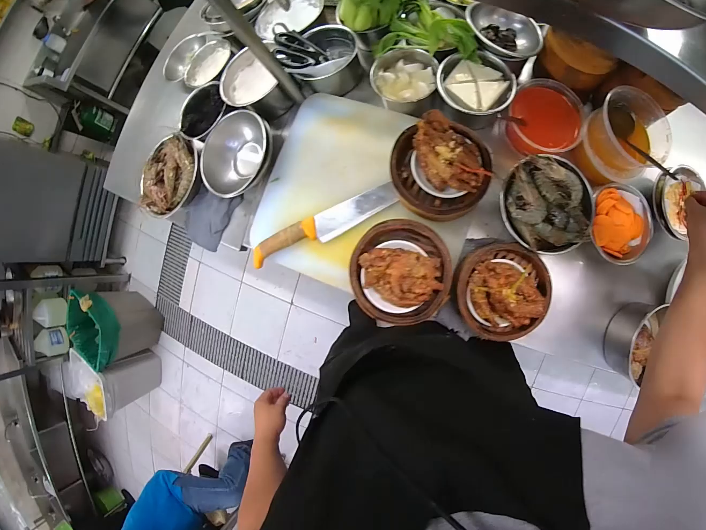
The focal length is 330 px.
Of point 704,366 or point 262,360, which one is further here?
point 262,360

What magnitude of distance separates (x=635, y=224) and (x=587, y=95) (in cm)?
29.8

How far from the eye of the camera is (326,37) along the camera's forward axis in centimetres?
55.4

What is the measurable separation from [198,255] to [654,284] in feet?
6.291

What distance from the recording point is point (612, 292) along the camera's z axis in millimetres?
509

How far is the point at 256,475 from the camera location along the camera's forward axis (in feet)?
1.660

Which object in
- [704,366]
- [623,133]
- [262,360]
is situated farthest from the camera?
[262,360]

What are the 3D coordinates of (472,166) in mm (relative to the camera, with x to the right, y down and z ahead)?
(179, -153, 467)

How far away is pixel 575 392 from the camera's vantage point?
1.261 m

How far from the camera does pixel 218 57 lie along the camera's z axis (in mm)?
678

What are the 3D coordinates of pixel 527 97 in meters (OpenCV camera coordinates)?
(0.312, -0.321, 0.497)

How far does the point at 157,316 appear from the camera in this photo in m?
1.762

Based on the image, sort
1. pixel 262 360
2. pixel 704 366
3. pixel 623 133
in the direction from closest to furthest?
pixel 704 366 < pixel 623 133 < pixel 262 360

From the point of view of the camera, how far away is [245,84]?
0.650m

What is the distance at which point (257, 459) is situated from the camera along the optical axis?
0.531m

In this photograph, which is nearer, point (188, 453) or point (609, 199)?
point (609, 199)

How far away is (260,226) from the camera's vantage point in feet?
2.138

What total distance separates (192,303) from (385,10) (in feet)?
5.612

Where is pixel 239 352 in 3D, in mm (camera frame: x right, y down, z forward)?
(-650, 479, 1737)

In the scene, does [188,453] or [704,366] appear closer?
[704,366]

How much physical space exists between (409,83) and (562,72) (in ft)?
0.942

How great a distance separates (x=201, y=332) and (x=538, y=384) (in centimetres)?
182.7

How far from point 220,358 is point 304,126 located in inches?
59.82
